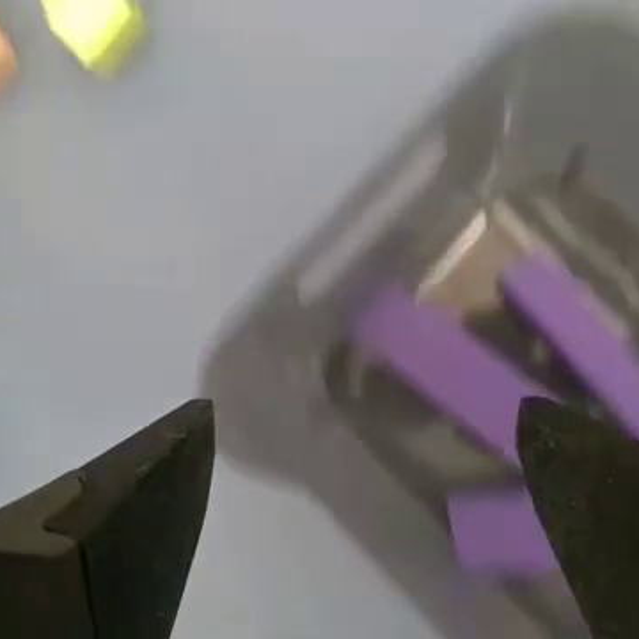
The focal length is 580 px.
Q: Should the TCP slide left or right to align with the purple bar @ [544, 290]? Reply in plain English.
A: The purple bar @ [544, 290] is positioned to the gripper's right.
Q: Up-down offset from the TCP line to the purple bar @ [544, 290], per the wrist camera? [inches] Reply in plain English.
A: In the tool frame, the purple bar @ [544, 290]'s up/down displacement from the approach line is 0.1 inches up.
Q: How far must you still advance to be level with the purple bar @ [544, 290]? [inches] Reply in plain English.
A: To be level with the purple bar @ [544, 290], the gripper must still advance 2.9 inches.
